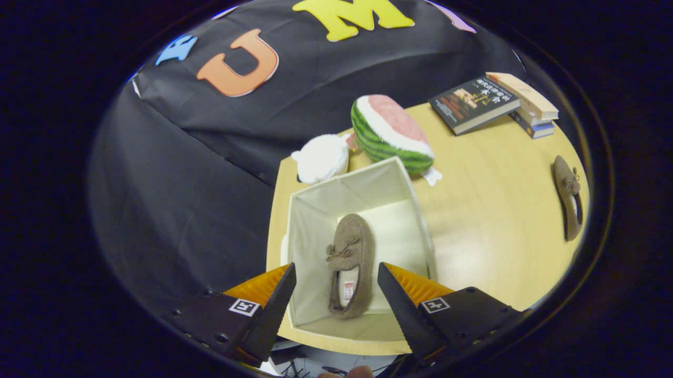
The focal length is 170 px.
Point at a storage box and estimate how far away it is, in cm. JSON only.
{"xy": [370, 192], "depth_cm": 31.4}
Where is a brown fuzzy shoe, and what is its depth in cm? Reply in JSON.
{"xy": [351, 250], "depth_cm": 30.8}
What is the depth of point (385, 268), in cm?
13.1
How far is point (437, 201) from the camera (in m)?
0.318
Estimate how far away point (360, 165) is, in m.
0.473
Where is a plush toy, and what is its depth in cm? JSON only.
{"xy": [321, 159], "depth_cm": 40.9}
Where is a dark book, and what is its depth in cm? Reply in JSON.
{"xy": [466, 106], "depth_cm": 30.7}
